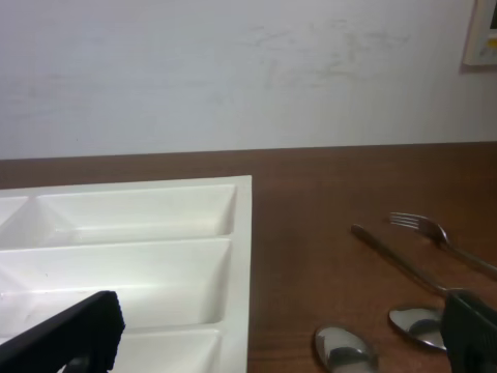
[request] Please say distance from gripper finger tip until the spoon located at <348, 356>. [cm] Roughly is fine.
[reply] approx. 20 cm
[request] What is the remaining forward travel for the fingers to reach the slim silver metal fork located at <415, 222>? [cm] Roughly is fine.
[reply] approx. 28 cm
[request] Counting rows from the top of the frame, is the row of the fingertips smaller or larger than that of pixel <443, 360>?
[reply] smaller
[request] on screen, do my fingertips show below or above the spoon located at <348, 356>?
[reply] above
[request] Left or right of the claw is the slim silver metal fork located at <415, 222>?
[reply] right
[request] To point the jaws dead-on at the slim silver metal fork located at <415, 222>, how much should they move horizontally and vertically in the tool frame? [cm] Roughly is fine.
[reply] right 17 cm, then down 14 cm
